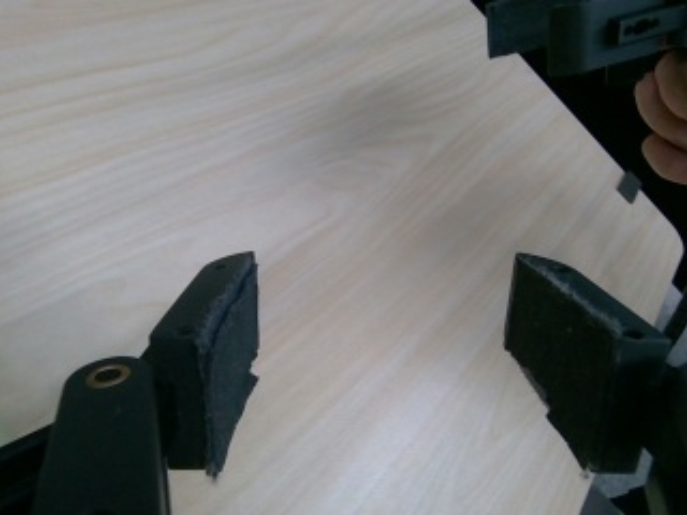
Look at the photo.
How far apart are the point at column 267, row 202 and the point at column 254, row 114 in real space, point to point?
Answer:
I get 64 mm.
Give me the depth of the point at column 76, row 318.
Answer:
200 mm.
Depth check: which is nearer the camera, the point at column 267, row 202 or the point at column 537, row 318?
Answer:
The point at column 537, row 318 is closer to the camera.
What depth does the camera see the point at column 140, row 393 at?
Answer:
Close to 63 mm.
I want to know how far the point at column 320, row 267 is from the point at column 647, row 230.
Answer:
approx 362 mm
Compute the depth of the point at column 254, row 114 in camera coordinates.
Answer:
Close to 293 mm.
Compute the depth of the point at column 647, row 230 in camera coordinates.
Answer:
452 mm.
